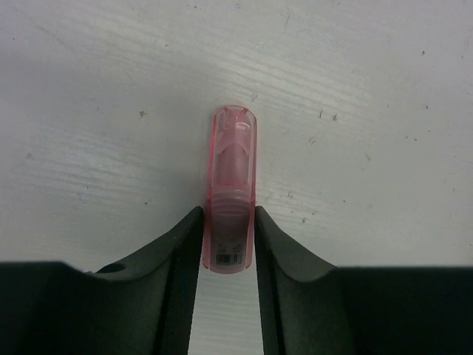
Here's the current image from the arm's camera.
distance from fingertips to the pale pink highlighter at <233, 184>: 2.3 centimetres.
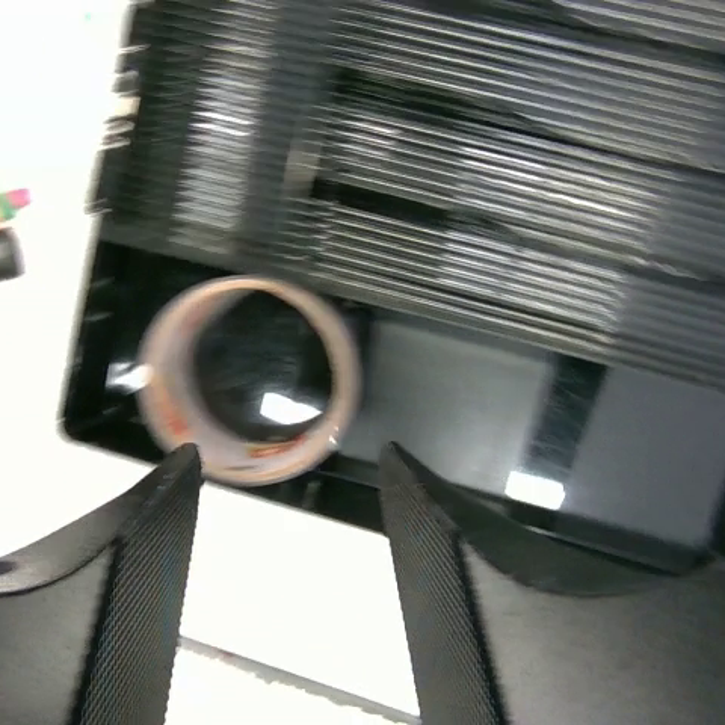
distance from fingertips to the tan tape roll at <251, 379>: 13.5 centimetres.
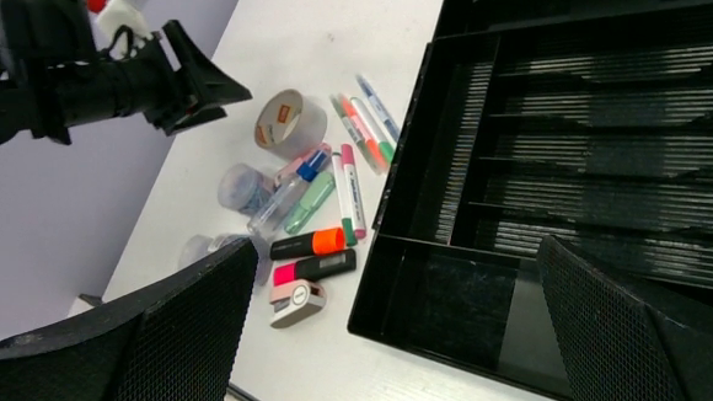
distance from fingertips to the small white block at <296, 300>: 37.8 centimetres.
